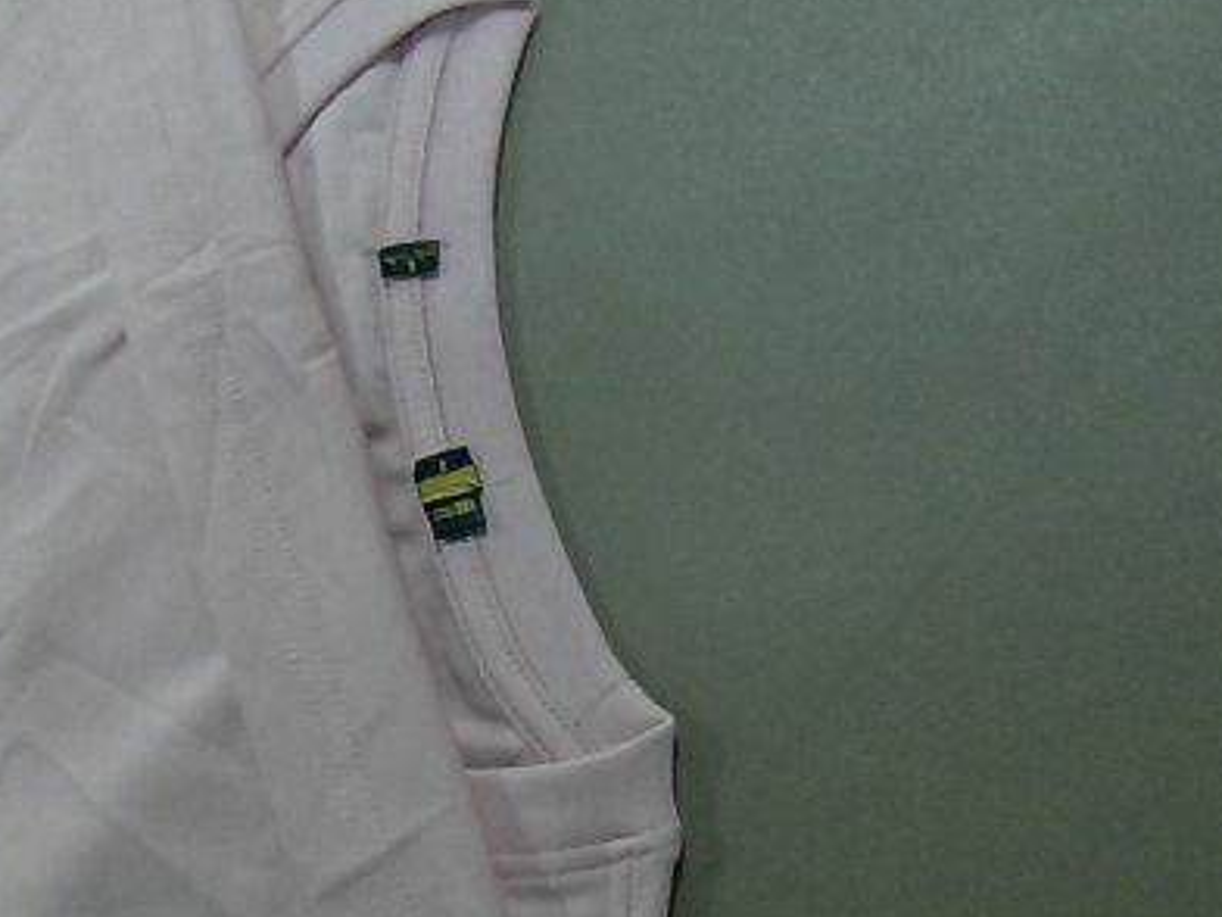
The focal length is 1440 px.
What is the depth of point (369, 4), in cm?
30.0
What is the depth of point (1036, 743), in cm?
25.6
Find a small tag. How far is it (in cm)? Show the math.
Position in the image: (444, 478)
Endpoints: (438, 453), (467, 539)
Size in pixels = sqrt((467 - 438)^2 + (539 - 453)^2) = 91 px
Actual size: about 1.8 cm
Depth = focal length * actual size / size in pixels = 1440 * 1.8 / 91 = 28.5 cm
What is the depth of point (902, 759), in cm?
26.0
